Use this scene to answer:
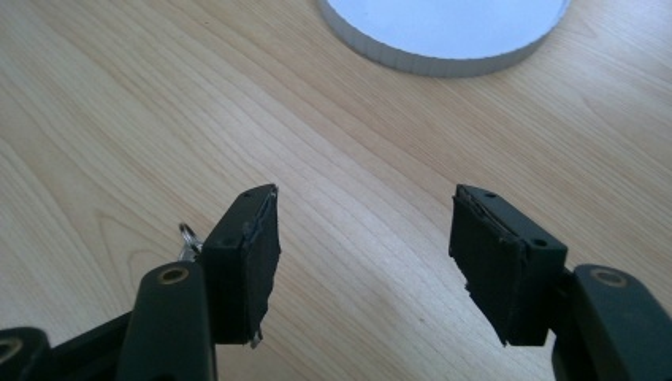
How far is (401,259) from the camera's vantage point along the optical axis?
16.9cm

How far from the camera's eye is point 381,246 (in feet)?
0.562

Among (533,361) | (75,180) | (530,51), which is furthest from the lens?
(530,51)

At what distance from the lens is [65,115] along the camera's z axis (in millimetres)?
200

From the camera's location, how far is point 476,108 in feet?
0.658

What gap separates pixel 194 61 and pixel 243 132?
6.3 centimetres

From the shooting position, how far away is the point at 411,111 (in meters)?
0.200

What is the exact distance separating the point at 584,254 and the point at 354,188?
0.119m

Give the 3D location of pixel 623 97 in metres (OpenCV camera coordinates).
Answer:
(0.172, -0.055, 0.204)

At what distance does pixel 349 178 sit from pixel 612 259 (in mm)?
136

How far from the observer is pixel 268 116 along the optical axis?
0.199 metres

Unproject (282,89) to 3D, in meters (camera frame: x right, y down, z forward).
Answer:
(-0.031, -0.060, 0.206)

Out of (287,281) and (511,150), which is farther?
(511,150)

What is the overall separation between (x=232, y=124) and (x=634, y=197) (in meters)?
0.221

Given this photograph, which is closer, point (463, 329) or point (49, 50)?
point (463, 329)

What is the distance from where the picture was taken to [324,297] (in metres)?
0.162

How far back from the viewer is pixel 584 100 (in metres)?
0.203
